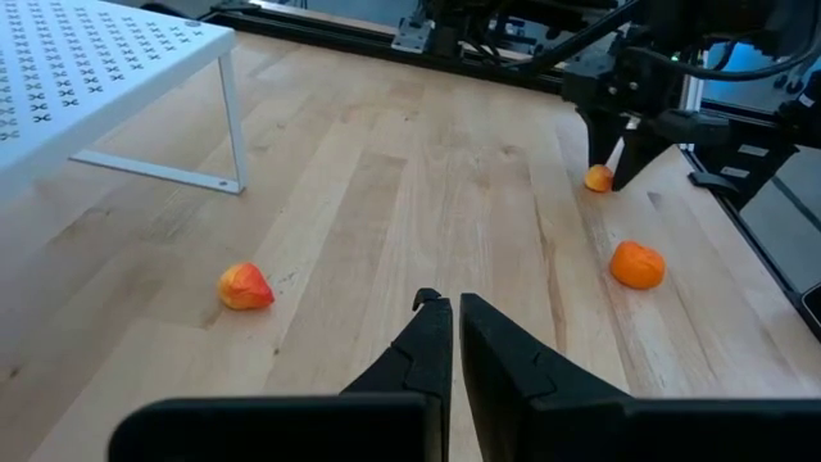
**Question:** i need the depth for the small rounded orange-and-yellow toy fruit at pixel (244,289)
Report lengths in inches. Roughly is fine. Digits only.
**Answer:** 11

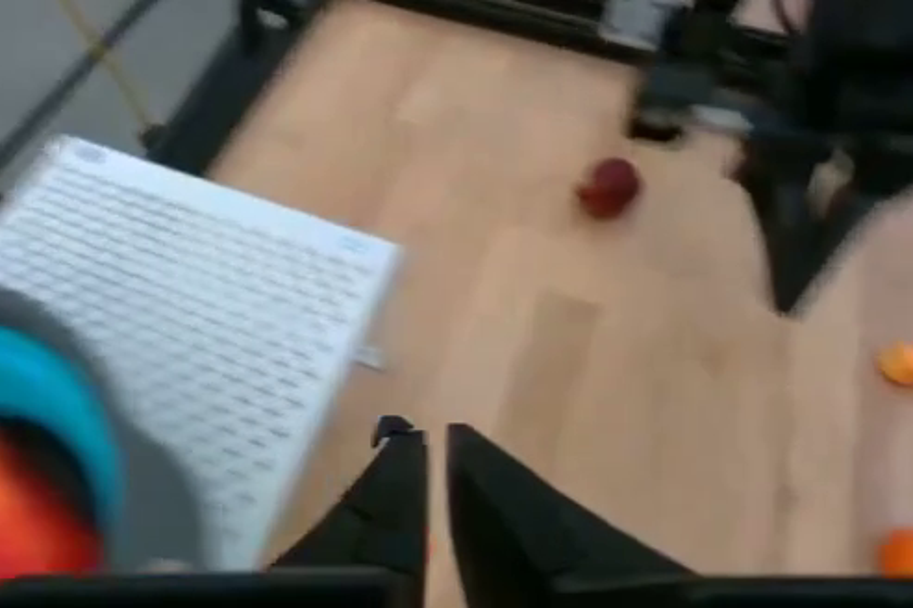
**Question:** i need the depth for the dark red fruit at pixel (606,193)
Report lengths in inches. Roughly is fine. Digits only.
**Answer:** 19

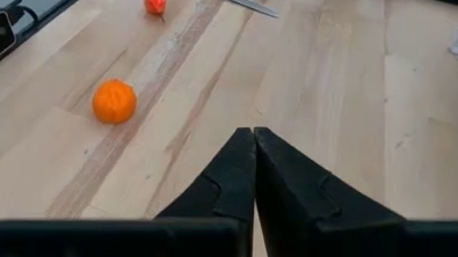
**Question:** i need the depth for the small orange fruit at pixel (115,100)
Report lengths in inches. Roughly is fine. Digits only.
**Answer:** 14

